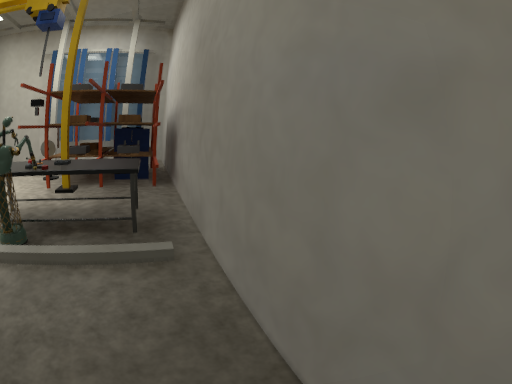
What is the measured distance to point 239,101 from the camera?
1.91 m

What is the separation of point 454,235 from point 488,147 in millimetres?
255

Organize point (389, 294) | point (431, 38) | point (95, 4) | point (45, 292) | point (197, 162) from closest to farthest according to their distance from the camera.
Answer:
point (431, 38), point (389, 294), point (45, 292), point (197, 162), point (95, 4)

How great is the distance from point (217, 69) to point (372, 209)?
7.708 feet

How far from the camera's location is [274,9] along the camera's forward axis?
134.9 centimetres

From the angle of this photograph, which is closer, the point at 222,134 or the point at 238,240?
the point at 238,240

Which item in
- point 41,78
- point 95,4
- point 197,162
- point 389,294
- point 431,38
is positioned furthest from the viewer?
point 41,78

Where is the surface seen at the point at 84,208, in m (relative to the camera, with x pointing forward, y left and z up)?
(3.557, 2.932, -0.282)

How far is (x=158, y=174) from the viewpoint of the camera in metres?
7.02

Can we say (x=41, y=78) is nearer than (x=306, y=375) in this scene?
No

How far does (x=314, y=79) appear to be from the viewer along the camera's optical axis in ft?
3.49

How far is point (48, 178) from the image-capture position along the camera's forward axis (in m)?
4.34

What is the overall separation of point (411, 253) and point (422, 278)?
89 mm

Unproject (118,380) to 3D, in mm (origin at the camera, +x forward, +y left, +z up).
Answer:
(975, 781, -1071)

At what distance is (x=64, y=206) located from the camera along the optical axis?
349.6cm

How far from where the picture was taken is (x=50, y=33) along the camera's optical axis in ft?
21.52

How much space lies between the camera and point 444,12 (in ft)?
1.49

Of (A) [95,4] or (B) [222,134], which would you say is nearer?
(B) [222,134]

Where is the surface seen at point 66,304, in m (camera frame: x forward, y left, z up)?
(1.441, 1.514, -0.899)

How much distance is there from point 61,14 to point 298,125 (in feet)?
19.82

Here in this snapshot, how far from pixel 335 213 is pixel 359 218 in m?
0.13

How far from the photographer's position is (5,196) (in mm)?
1780

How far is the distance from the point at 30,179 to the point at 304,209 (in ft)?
25.05
